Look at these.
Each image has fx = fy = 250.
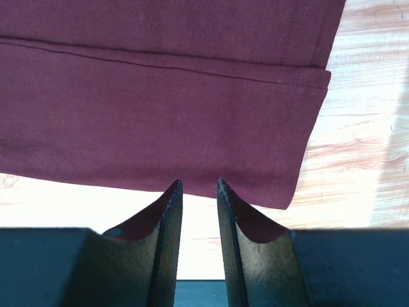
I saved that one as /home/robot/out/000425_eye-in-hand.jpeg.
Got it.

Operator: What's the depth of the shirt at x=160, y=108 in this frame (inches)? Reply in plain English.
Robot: Somewhere near 7.5 inches.
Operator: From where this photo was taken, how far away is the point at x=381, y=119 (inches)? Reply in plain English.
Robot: That's 7.0 inches.
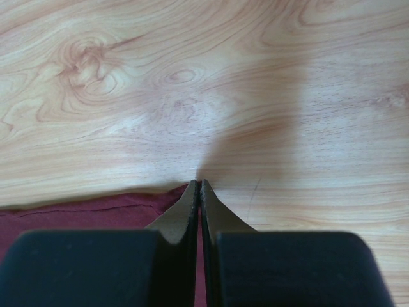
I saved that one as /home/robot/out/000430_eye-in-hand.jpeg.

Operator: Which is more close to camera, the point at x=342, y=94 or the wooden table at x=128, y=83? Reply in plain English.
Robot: The point at x=342, y=94 is closer to the camera.
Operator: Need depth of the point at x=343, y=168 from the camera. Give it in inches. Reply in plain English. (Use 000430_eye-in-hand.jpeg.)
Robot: It's roughly 4.8 inches from the lens.
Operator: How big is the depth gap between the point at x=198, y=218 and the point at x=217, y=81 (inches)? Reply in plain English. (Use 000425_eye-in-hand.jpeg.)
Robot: Roughly 2.6 inches farther from the camera.
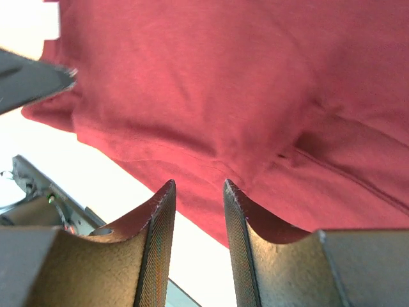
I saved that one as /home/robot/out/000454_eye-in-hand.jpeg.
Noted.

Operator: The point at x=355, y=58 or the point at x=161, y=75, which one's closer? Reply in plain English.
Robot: The point at x=355, y=58, it seems.
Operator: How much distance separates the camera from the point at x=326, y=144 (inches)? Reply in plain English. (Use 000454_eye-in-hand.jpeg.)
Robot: Its depth is about 5.9 inches.
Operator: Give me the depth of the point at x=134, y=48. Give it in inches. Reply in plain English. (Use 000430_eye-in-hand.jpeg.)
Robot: Close to 4.9 inches.
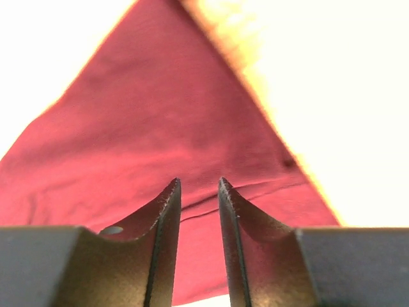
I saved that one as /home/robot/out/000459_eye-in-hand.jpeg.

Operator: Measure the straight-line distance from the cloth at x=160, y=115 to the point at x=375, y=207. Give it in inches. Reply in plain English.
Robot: That's roughly 6.0 inches.
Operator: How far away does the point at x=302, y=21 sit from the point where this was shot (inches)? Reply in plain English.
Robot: 4.4 inches.
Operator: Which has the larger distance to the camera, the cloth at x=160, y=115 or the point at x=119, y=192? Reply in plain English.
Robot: The point at x=119, y=192 is farther.
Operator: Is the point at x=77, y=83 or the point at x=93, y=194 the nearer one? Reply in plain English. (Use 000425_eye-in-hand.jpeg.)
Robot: Should be the point at x=77, y=83.
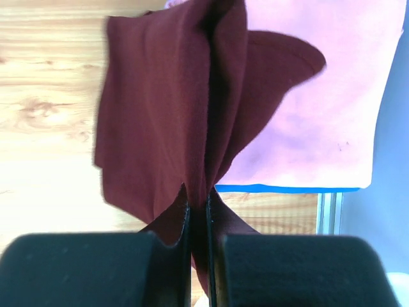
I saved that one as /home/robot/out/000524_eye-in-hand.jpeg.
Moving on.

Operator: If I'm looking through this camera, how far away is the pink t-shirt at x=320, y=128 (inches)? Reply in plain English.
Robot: Close to 11.1 inches.
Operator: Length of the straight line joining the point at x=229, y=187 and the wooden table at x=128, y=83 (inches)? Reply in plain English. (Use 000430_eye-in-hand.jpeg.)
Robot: Best guess: 3.2 inches.
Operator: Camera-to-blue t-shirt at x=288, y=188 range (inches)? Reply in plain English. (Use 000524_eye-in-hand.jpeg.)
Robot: Depth: 11.8 inches.
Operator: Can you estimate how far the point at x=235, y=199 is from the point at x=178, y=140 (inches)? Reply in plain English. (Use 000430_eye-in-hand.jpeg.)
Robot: Around 1.9 inches, point to point.
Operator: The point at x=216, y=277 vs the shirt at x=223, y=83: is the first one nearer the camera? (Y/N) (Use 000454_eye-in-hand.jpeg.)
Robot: N.
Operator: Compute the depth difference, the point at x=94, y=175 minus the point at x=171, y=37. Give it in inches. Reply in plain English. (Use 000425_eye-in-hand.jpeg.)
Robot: Depth difference is 2.5 inches.
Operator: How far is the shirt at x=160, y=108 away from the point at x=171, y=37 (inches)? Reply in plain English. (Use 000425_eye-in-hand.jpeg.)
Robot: I'd say 2.1 inches.
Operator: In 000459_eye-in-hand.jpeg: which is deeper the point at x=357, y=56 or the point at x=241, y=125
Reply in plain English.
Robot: The point at x=241, y=125 is more distant.
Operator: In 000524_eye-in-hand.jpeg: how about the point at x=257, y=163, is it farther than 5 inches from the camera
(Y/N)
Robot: Y.
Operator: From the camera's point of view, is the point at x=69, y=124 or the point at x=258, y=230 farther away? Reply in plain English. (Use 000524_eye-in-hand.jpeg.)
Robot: The point at x=258, y=230 sits farther back.
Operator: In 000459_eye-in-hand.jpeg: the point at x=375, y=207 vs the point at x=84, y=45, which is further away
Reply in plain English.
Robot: The point at x=375, y=207 is deeper.
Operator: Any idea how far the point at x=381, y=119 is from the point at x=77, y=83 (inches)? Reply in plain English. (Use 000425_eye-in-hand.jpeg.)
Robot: Looks like 9.0 inches.
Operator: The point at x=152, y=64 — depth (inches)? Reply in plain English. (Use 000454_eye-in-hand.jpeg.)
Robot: Somewhere near 7.5 inches.
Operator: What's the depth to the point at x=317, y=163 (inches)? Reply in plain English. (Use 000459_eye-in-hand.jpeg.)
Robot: Roughly 6.0 inches.
